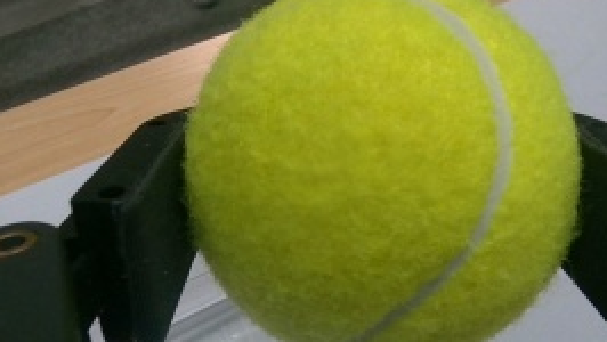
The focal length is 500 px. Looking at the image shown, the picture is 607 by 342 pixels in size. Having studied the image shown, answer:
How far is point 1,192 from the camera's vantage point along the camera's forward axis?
1.160ft

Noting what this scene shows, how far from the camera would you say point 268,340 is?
0.25 meters

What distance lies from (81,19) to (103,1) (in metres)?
0.10

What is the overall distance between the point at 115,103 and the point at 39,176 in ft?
0.26

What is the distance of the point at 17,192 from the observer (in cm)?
32.9

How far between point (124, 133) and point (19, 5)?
5.063ft

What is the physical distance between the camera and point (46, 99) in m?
0.41

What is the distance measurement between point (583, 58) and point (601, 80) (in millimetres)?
25

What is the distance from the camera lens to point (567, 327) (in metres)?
0.25

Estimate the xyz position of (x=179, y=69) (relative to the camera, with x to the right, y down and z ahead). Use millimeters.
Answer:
(-100, -83, 415)

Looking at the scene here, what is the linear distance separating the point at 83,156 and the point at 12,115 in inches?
3.12

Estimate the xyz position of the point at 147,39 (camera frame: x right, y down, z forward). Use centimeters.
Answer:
(-45.8, -38.7, 150.7)

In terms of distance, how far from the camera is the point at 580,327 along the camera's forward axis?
0.809ft

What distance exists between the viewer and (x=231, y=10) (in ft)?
5.17

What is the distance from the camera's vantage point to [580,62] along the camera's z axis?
0.36 meters

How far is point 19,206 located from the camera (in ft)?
1.05

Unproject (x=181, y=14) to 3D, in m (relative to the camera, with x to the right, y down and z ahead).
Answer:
(-0.373, -0.481, 1.570)
